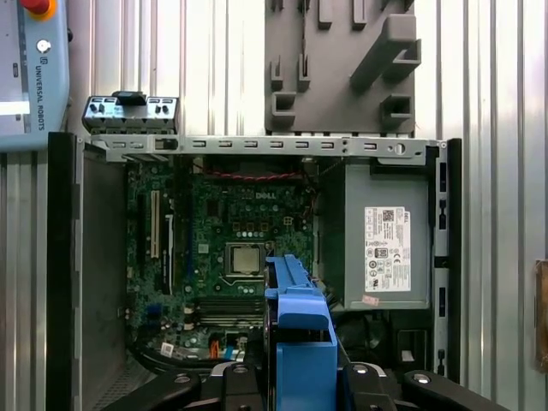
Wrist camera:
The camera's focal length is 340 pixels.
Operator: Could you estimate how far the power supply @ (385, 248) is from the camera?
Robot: 30.9 cm
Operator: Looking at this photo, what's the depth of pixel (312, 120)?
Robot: 45.8 cm
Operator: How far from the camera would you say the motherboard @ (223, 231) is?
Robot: 44.2 cm
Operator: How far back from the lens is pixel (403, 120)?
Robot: 43.5 cm
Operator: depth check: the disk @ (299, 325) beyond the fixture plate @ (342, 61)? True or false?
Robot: false
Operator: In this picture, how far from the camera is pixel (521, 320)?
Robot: 47.4 cm
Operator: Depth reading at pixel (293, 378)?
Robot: 11.3 cm
